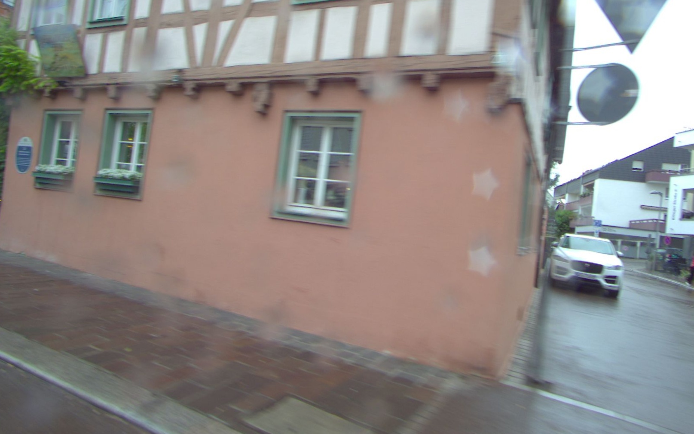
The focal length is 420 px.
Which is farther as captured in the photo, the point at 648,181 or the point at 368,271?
the point at 648,181

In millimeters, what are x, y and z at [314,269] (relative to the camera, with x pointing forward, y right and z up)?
(5058, -375, -602)

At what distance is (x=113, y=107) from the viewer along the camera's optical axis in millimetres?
6859

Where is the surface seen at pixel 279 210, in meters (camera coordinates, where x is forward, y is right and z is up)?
(5.42, -0.84, 0.08)

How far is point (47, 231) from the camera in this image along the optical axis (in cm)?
752

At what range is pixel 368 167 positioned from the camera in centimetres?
484

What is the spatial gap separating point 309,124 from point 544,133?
5.98m

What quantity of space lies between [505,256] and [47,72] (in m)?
7.65

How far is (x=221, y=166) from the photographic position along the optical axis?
5.79m

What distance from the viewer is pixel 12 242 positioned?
7.95m

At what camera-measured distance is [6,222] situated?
28.7 ft

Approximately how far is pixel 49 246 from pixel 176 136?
3243 millimetres

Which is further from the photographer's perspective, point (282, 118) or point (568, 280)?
point (568, 280)

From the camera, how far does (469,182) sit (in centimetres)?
433

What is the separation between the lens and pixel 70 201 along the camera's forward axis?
23.8ft

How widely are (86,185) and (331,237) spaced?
4557mm

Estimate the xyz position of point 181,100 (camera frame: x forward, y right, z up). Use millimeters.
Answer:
(6213, -2359, 1603)

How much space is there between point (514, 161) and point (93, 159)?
252 inches

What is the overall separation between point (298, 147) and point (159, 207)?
2.34m

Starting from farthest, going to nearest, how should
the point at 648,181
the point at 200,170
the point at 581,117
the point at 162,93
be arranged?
the point at 648,181 → the point at 162,93 → the point at 200,170 → the point at 581,117

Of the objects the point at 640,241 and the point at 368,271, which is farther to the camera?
the point at 640,241

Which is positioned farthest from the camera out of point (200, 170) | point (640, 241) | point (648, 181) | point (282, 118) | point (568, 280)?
point (648, 181)

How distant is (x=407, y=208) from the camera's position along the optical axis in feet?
15.1
